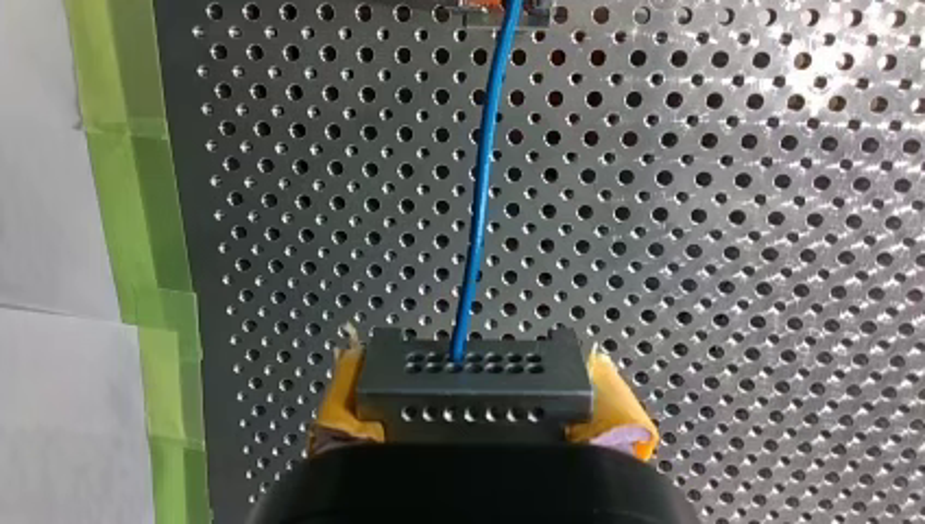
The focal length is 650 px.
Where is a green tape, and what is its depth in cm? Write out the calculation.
Pixel: (164, 317)
Opposite edges: (110, 266), (186, 254)
Apparent size = sqrt((186 - 110)^2 + (266 - 254)^2) = 77 px
True size: about 5.0 cm
Depth = focal length * true size / apparent size = 650 * 5.0 / 77 = 42.2 cm
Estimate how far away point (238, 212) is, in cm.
38.3
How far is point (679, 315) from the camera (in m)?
0.384
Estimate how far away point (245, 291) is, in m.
0.403
